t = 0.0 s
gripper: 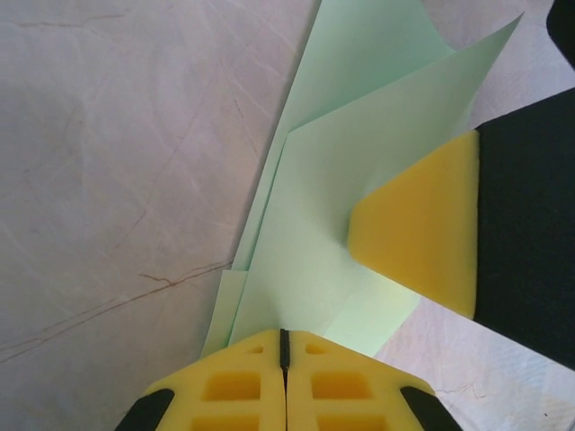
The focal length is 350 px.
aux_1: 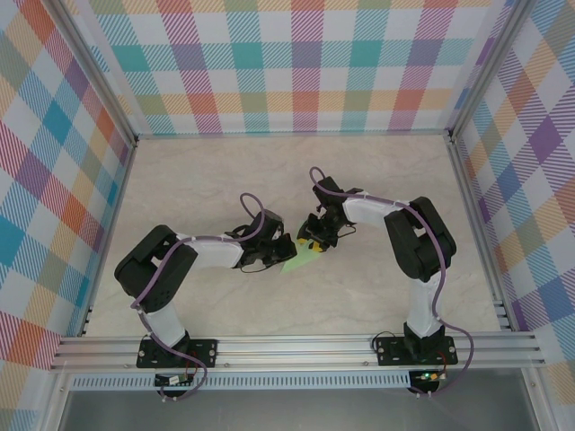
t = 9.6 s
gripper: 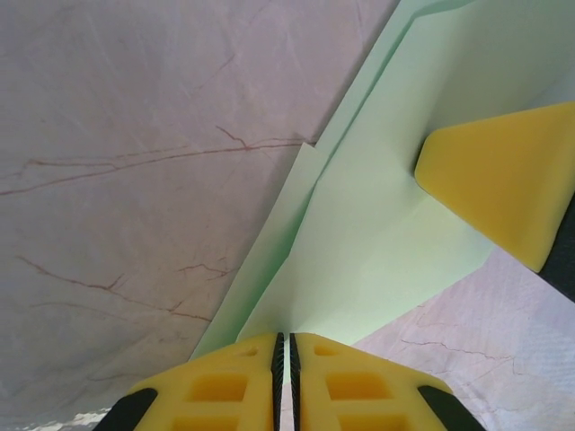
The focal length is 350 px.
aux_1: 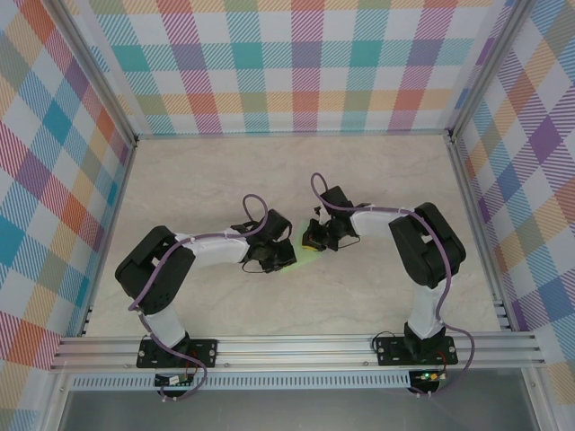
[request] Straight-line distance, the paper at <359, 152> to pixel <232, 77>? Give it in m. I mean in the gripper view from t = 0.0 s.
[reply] about 0.048 meters
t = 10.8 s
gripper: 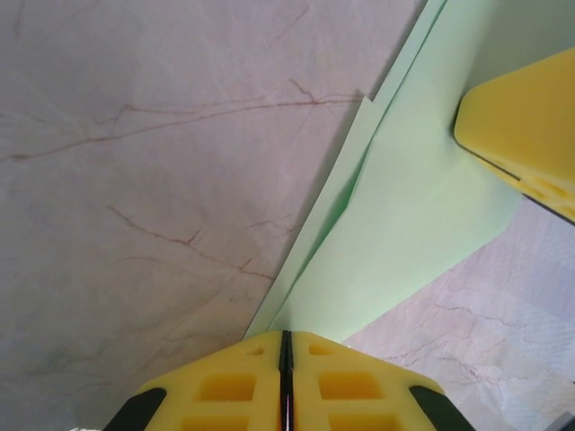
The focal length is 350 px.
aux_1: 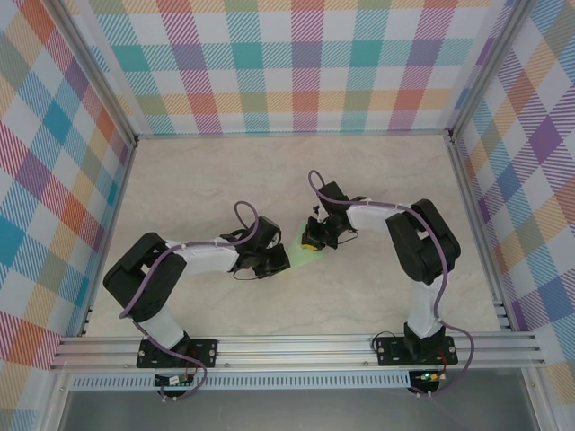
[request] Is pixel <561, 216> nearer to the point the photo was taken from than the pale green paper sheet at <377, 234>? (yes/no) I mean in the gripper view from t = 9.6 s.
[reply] yes
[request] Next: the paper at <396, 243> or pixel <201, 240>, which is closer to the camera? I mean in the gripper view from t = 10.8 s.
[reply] pixel <201, 240>
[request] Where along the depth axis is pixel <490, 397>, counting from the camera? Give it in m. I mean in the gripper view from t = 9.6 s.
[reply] about 0.192 meters
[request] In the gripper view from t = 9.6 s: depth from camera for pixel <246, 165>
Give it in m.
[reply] about 0.075 meters
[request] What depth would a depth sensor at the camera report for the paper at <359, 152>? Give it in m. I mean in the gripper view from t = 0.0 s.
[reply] about 0.111 meters
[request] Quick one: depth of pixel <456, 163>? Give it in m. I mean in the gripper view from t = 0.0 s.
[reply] about 0.067 meters
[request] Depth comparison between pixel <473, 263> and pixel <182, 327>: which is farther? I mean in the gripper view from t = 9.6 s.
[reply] pixel <473, 263>
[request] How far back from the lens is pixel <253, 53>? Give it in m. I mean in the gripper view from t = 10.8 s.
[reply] about 0.065 meters
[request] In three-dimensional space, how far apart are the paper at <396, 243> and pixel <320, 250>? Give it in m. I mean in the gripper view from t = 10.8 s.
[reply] about 0.028 meters
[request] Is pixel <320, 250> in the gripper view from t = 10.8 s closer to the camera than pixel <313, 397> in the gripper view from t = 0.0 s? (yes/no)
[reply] no
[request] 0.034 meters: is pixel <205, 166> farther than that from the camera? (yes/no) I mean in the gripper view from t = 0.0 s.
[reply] yes
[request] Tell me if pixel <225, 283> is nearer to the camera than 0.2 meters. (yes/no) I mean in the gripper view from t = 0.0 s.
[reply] yes
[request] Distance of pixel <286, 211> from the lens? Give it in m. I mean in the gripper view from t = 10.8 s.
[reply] about 0.081 meters
